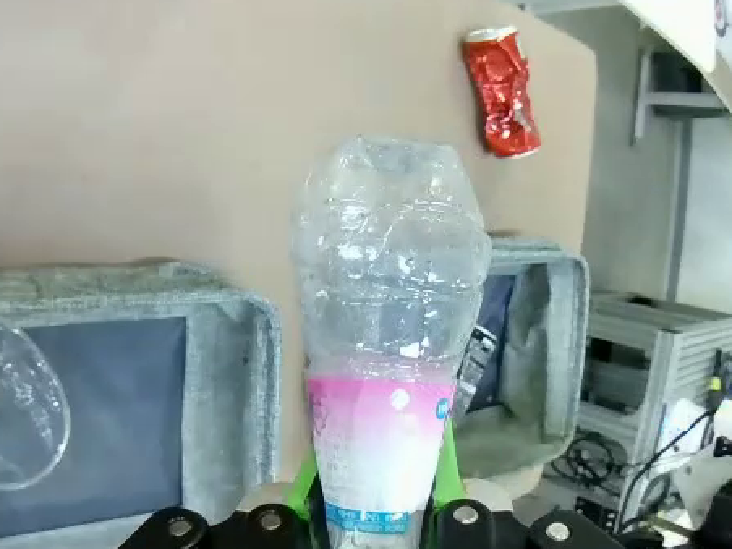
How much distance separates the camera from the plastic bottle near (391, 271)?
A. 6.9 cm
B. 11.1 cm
B
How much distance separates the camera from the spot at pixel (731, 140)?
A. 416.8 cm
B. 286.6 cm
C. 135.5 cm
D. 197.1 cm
B
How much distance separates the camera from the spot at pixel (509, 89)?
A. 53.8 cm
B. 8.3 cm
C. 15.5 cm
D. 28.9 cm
A
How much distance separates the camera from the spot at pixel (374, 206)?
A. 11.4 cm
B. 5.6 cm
A
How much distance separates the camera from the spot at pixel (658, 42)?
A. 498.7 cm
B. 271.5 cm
B
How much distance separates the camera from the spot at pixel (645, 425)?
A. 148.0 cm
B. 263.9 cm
A
